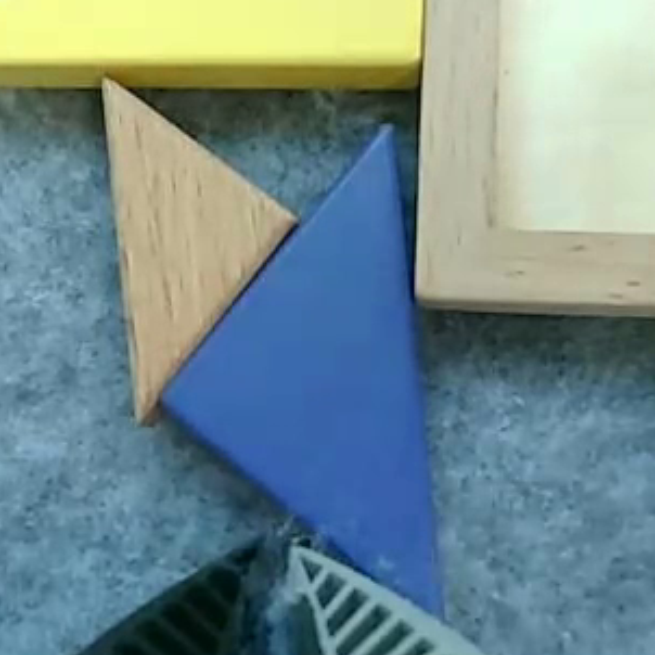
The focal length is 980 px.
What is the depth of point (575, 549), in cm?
13.1
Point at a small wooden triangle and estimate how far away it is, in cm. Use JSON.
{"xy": [198, 230], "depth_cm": 13.0}
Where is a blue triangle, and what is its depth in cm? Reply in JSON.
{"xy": [304, 389], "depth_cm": 12.7}
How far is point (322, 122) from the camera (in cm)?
13.8
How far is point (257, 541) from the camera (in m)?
0.131
